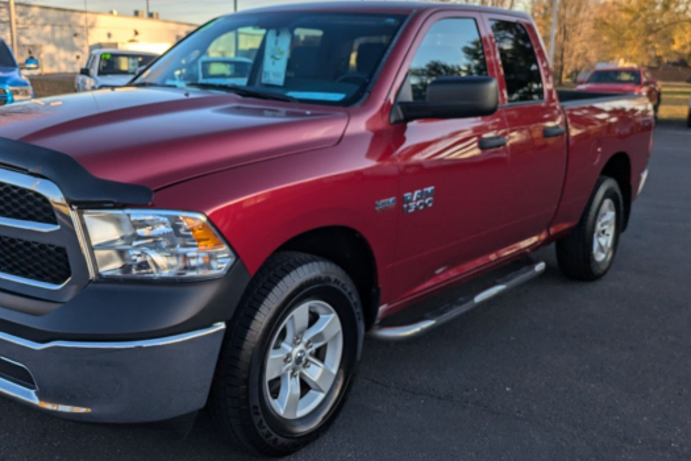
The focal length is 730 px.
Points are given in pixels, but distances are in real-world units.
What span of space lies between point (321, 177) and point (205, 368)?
0.87m

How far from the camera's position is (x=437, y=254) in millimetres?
3688

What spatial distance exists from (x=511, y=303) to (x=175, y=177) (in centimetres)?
323

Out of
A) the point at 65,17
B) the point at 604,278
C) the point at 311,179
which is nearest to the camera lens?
the point at 311,179

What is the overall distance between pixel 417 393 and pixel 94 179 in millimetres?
2006

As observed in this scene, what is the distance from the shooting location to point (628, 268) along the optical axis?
6.10 meters

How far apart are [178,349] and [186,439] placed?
0.87 meters

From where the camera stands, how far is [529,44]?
184 inches

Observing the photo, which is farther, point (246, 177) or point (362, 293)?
point (362, 293)

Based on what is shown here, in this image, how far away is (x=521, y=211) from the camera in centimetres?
436

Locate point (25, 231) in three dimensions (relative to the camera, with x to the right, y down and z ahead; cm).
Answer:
(-110, 0, 244)

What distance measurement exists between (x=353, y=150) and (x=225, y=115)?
21.9 inches

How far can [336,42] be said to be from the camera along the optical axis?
11.9ft

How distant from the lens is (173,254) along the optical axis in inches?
94.2

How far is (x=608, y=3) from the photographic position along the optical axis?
38582 mm

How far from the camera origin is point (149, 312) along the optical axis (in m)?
2.32

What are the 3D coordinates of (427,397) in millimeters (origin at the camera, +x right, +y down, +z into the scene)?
(392, 806, 3612)

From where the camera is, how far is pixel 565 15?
4821 cm

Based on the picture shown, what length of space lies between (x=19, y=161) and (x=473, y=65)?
2.55 meters

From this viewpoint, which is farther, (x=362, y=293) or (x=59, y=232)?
(x=362, y=293)

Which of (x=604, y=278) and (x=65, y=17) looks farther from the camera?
(x=65, y=17)

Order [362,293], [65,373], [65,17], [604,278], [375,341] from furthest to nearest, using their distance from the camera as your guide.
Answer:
[65,17] → [604,278] → [375,341] → [362,293] → [65,373]

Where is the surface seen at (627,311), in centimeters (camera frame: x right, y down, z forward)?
(185, 53, 500)
